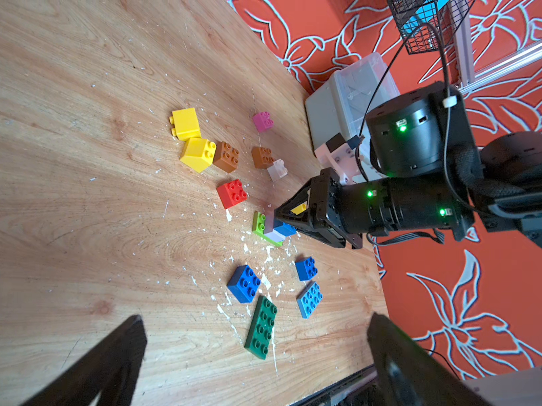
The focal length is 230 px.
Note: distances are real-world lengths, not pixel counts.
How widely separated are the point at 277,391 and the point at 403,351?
0.991ft

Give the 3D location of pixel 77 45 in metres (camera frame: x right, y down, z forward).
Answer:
(-0.207, -0.158, 0.223)

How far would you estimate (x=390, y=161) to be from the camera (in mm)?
237

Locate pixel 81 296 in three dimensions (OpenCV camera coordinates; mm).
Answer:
(-155, 71, 176)

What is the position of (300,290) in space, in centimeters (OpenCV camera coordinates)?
(5.0, 14.4, 40.9)

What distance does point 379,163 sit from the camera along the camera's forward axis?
251mm

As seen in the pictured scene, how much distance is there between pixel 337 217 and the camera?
0.913ft

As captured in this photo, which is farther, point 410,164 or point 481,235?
point 481,235

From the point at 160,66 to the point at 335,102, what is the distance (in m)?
0.432

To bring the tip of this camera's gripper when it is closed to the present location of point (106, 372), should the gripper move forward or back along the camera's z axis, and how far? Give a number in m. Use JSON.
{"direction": "back", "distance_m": 0.024}

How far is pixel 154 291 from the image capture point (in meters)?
0.222

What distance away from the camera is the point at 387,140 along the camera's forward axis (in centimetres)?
23.0

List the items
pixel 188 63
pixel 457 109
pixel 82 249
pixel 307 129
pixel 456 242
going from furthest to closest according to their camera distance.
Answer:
pixel 456 242 → pixel 307 129 → pixel 188 63 → pixel 457 109 → pixel 82 249

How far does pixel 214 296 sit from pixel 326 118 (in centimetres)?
50.9

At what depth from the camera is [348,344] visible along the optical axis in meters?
0.483

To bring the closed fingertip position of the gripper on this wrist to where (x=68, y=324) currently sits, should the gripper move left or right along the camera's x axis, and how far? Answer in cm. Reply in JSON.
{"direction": "left", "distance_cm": 15.0}

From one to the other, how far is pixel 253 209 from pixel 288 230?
66mm

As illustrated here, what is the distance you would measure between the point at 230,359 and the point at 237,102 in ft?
1.255

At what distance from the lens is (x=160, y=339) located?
0.704 ft

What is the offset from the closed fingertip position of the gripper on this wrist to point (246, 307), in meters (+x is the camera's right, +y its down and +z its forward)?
(-0.026, 0.083, 0.210)

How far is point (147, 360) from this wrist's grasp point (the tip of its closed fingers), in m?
0.171

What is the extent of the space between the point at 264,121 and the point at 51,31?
12.23 inches

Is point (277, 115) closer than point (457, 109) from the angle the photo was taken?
No

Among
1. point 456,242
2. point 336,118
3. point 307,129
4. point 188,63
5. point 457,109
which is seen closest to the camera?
point 457,109

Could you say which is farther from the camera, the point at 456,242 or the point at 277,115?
the point at 456,242

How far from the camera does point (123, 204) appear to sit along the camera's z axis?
8.62 inches

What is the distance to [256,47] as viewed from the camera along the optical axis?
0.542 m
